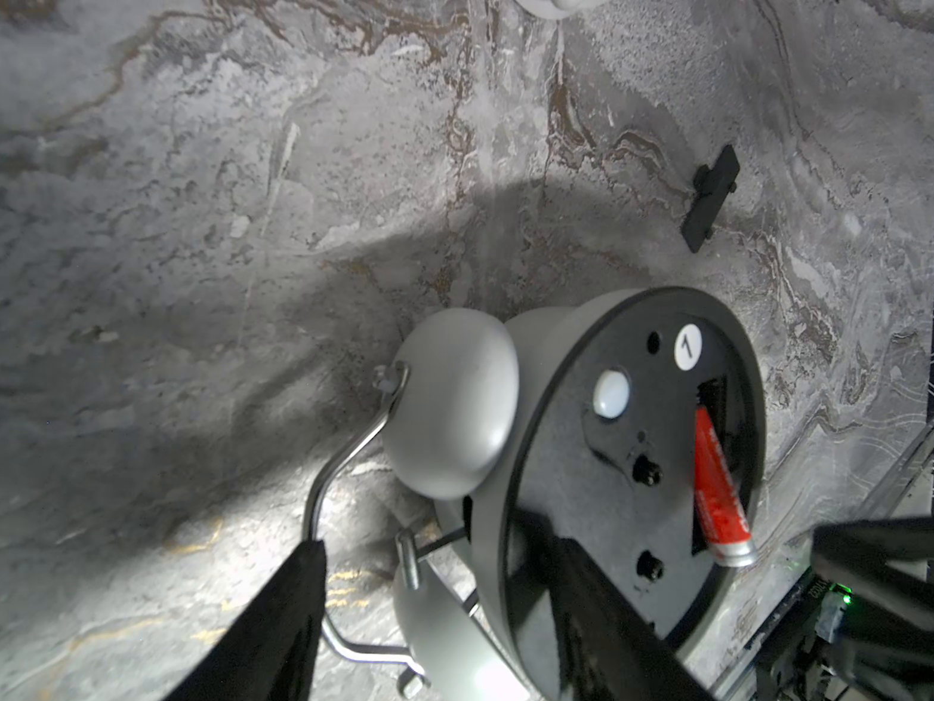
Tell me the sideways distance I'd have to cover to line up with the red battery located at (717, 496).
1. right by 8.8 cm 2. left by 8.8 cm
1. right by 8.8 cm
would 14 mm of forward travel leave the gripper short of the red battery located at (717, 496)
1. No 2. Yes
2. Yes
